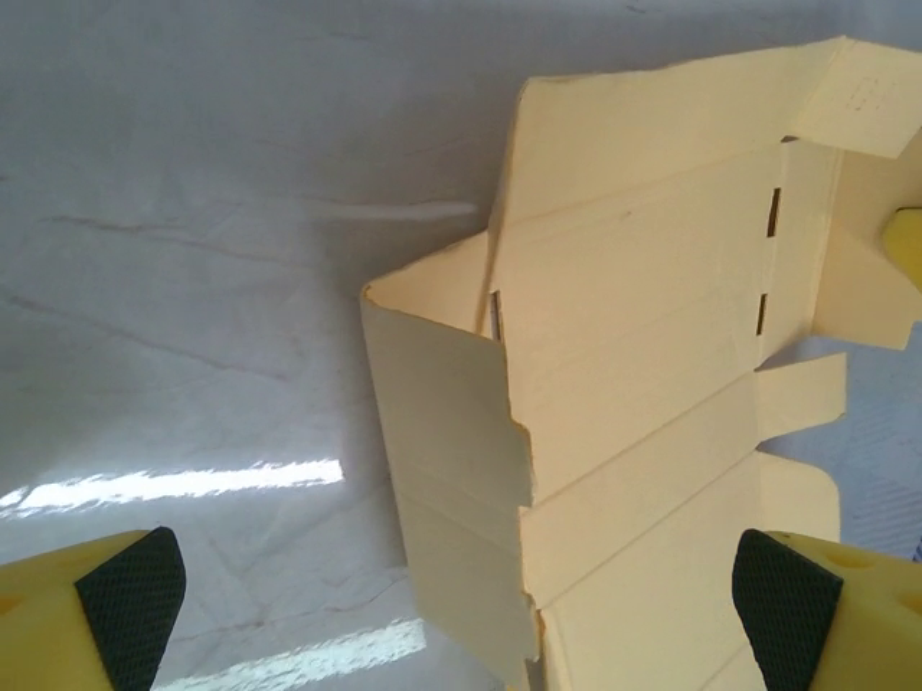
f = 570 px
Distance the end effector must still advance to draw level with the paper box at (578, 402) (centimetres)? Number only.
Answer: 9.4
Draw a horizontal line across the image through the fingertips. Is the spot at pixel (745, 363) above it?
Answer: yes
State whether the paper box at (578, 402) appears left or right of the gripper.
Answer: right
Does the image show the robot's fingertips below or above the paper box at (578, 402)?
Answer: below
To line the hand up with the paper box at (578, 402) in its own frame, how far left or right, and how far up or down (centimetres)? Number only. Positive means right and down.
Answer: (4.2, 2.8)
